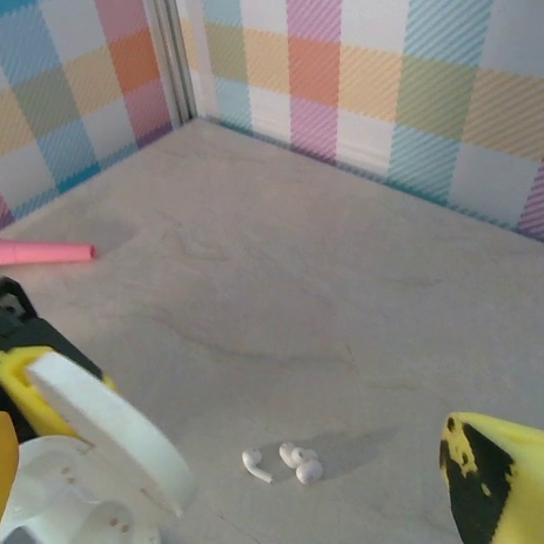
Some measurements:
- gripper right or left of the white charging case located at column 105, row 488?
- Right.
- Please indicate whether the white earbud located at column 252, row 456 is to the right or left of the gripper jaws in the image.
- Right.
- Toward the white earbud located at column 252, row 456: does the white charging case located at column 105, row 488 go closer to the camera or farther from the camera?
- Farther.
